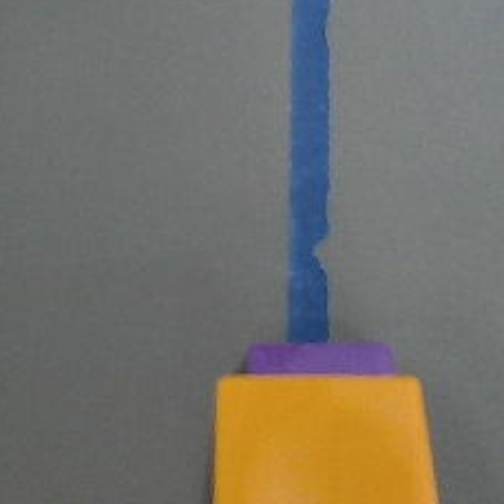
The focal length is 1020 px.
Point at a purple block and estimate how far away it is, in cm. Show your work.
Location: (270, 359)
Endpoints: (246, 359), (394, 359)
Size in pixels = 394 - 246 = 148 px
Physical size ≈ 3.2 cm
Depth = focal length × physical size / size in pixels = 1020 × 3.2 / 148 = 22.1 cm
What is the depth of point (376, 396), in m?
0.182
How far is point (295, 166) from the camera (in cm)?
25.2
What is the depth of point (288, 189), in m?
0.251
